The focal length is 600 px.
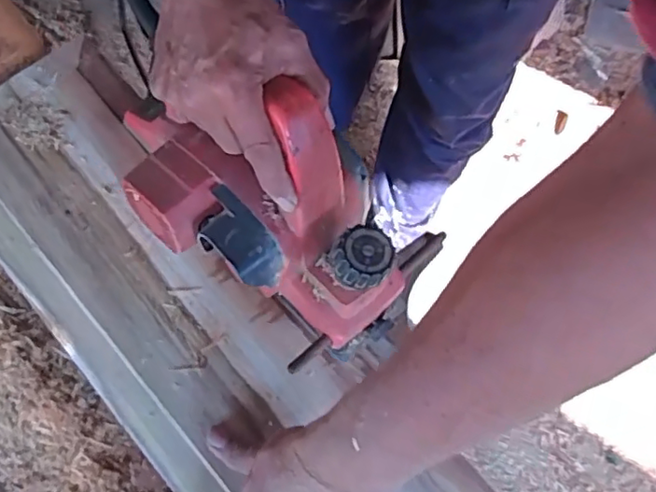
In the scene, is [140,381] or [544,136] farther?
[544,136]

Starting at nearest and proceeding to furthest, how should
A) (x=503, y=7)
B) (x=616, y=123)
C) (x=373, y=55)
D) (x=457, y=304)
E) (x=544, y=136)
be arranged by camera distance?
(x=616, y=123)
(x=457, y=304)
(x=503, y=7)
(x=373, y=55)
(x=544, y=136)

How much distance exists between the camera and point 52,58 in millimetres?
511

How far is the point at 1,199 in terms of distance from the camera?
0.455 m

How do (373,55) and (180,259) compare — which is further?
(373,55)

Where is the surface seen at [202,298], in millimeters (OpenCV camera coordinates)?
(-100, 41, 461)

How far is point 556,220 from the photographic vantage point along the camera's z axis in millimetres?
237

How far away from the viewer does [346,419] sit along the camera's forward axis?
0.310 meters

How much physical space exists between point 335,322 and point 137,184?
0.577 feet

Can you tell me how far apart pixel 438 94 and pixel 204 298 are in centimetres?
38.7

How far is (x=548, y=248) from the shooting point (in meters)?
0.236

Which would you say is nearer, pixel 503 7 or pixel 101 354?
pixel 101 354

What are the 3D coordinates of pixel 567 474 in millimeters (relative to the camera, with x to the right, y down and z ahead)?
(409, 400, 1122)

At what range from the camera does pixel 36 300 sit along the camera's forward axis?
44.4 cm

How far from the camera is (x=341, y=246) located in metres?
0.404

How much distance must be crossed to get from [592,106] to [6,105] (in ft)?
3.702

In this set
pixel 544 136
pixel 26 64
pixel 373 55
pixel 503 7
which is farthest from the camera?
pixel 544 136

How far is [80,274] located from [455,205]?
92.8cm

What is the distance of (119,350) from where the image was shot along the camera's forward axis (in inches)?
17.23

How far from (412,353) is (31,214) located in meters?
0.334

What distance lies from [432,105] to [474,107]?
0.151ft

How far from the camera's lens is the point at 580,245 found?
227mm

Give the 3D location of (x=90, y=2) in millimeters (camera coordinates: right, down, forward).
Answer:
(-493, -505, 1188)
